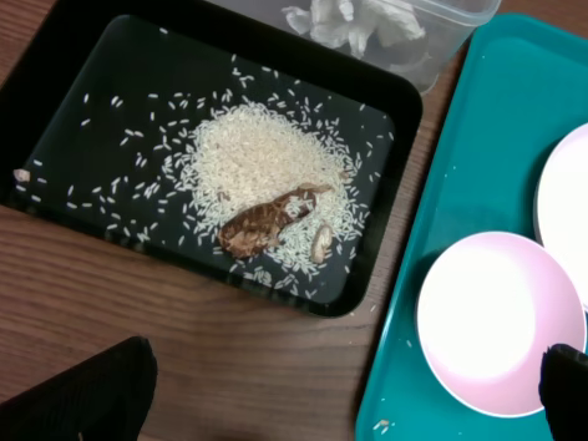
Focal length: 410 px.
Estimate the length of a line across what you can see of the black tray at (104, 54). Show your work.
Physical size: about 26.8 cm
Edges: (13, 71), (391, 203)
Size in pixels = sqrt((391 - 13)^2 + (203 - 71)^2) = 400 px
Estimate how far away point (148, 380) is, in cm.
9.4
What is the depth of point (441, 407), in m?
0.29
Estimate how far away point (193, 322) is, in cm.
28.3
